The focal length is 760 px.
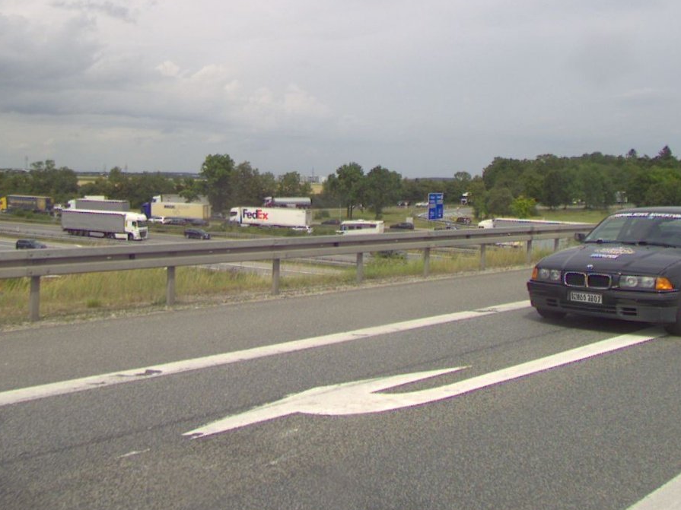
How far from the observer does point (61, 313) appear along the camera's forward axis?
344 inches

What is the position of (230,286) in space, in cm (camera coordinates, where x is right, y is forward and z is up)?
(-185, 1255, -52)

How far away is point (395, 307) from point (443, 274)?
470 cm

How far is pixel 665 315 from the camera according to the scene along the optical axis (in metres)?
8.76

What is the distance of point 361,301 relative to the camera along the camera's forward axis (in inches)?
403

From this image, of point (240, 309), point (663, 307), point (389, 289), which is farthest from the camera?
point (389, 289)

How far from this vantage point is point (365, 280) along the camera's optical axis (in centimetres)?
1298

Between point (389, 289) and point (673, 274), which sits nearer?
point (673, 274)

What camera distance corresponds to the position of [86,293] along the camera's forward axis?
38.2 ft

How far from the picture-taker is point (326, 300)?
10276 millimetres

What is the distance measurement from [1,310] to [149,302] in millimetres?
1980

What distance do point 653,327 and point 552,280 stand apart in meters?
1.11

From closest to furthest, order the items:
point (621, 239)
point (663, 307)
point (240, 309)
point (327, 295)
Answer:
point (663, 307) → point (240, 309) → point (621, 239) → point (327, 295)

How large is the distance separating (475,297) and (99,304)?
17.0 ft

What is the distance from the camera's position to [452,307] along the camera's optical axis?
10.1 metres

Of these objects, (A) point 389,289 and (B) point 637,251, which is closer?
(B) point 637,251

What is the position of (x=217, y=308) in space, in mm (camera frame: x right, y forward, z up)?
(-1540, 9319, -637)

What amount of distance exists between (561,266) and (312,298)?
313cm

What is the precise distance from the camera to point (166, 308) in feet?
30.0

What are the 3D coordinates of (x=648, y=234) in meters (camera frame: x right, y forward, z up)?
(4.02, 10.89, 0.29)

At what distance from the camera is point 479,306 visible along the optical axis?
10170mm

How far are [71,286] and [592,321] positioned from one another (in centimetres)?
764
